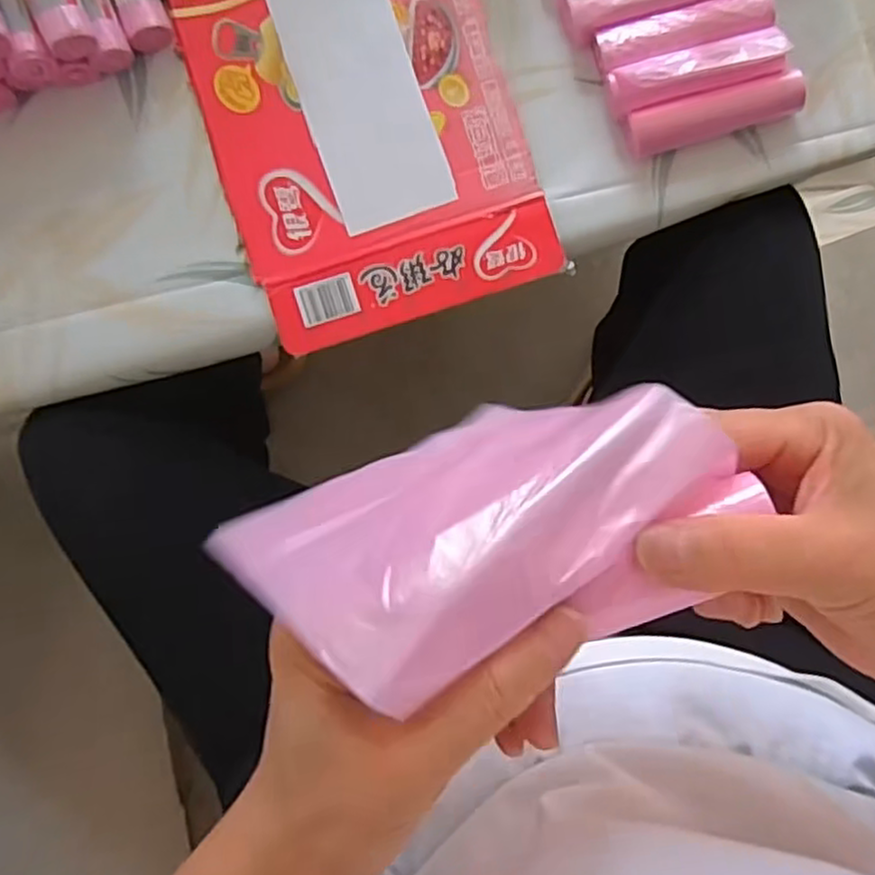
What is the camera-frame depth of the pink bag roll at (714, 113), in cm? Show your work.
Opposite edges: (625, 138), (805, 88)
Physical size across the line of sight ≈ 12.5 cm
Size in the image = √((805 - 625)² + (138 - 88)²) = 187 px
Focal length ≈ 720 px
Distance = focal length × physical size / size in the image = 720 × 12.5 / 187 = 48.1 cm
